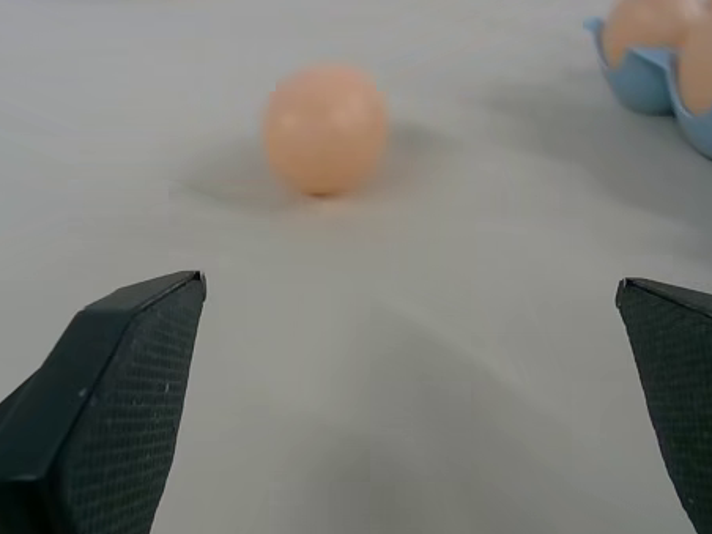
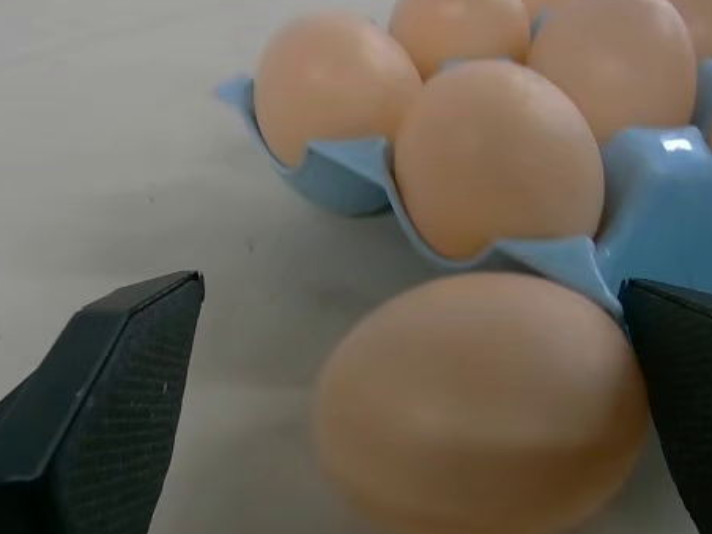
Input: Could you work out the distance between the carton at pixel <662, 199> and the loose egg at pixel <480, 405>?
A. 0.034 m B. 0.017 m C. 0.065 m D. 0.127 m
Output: C
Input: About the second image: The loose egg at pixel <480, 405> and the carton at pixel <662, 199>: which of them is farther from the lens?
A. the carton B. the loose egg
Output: A
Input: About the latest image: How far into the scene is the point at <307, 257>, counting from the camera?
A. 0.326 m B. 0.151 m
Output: B
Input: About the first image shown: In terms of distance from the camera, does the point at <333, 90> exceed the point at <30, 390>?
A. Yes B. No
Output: A
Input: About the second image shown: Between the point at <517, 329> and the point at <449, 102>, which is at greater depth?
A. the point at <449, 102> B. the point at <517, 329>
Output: A
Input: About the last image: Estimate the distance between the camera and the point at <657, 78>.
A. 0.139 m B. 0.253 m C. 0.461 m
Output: A
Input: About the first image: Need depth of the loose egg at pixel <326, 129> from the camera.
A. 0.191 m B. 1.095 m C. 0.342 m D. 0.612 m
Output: A
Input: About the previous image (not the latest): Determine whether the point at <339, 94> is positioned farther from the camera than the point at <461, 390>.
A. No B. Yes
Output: B
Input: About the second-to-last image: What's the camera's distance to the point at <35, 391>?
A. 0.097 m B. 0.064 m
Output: B
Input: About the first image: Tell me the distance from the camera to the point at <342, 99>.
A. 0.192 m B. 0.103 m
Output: A
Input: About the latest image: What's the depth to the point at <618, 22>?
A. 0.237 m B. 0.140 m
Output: B
